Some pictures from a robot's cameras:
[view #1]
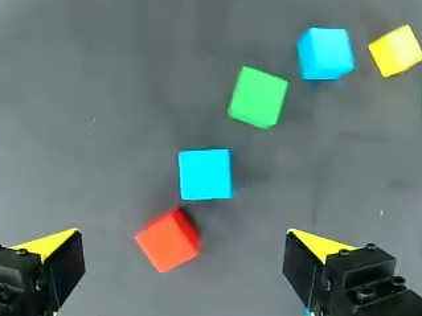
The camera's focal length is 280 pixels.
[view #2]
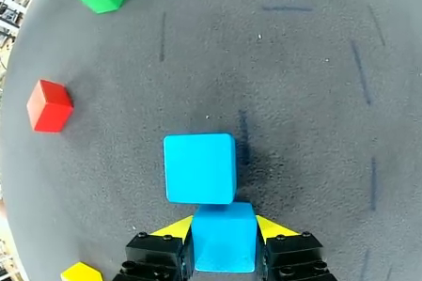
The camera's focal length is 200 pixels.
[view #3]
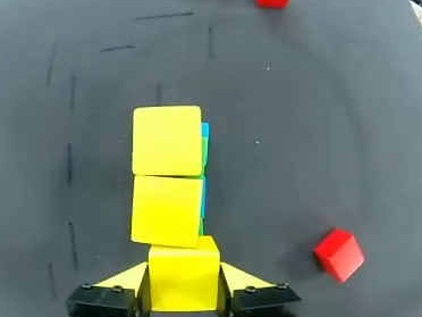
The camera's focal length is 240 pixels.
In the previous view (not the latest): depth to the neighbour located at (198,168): 83 millimetres
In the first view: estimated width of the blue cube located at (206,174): 31 millimetres
